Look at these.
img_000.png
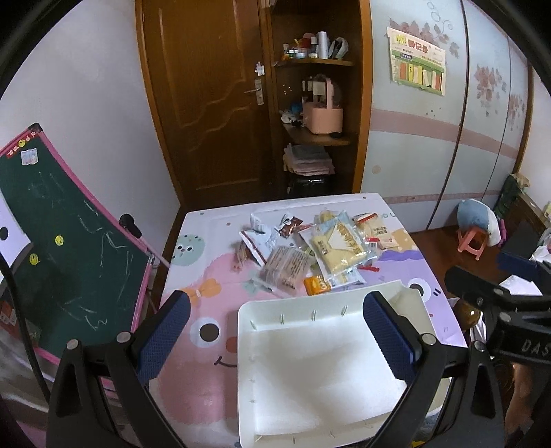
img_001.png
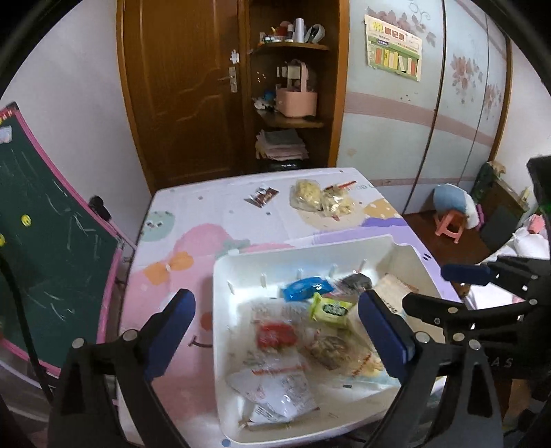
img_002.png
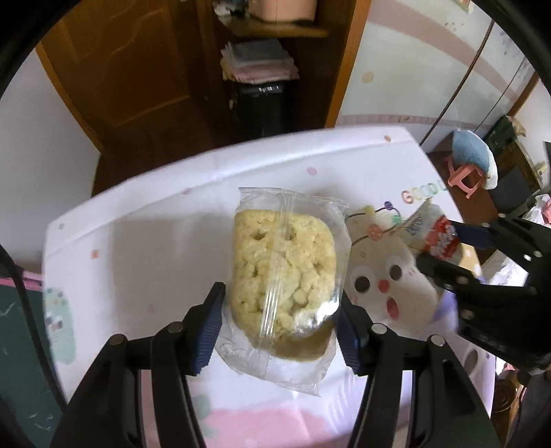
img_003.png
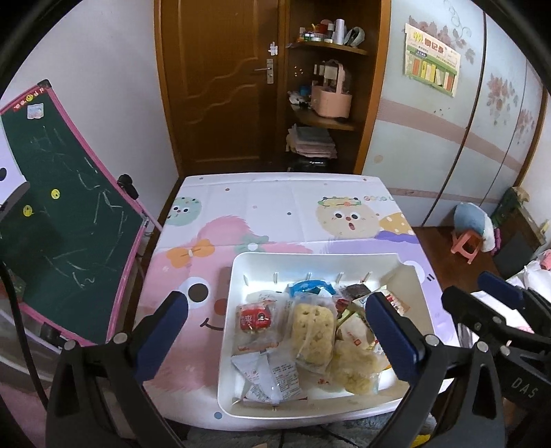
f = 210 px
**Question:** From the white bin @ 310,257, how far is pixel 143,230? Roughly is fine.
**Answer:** around 62 centimetres

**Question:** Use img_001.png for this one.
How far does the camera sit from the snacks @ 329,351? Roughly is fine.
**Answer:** around 23 centimetres

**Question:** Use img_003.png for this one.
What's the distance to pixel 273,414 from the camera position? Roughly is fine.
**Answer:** around 20 centimetres

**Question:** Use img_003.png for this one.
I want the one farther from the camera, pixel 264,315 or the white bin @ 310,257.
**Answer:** the white bin @ 310,257

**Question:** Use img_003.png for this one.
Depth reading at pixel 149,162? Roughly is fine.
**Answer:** around 118 centimetres

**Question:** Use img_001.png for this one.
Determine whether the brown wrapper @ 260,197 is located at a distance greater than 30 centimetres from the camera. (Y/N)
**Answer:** Y

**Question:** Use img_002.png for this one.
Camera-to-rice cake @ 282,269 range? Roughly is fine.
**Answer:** around 9 centimetres

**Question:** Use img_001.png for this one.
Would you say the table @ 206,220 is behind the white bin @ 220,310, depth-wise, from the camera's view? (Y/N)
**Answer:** Y

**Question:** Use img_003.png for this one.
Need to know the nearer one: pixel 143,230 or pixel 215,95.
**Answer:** pixel 143,230

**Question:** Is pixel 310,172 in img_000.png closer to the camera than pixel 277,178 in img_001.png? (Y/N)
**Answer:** N

